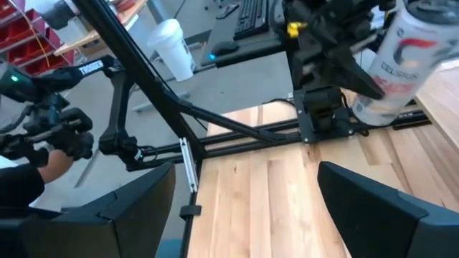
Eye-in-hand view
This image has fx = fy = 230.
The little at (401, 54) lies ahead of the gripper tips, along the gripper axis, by 13.1 cm.
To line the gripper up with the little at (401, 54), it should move 15.2 cm to the right and 4.7 cm up.
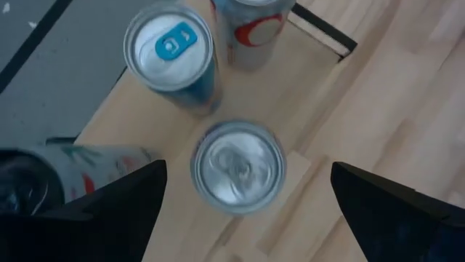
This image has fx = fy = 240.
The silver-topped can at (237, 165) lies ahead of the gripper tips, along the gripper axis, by 3.2 cm.
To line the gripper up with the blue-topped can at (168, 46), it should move 4.8 cm to the left and 5.6 cm up.
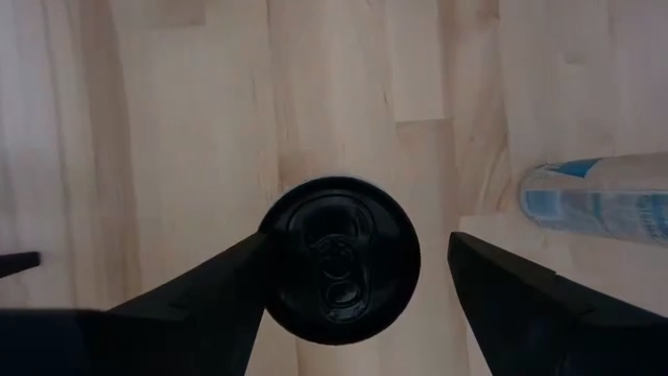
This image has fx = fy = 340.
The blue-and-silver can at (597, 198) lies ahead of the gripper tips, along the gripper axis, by 8.8 cm.
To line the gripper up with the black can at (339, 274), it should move 0.9 cm to the left and 0.8 cm down.
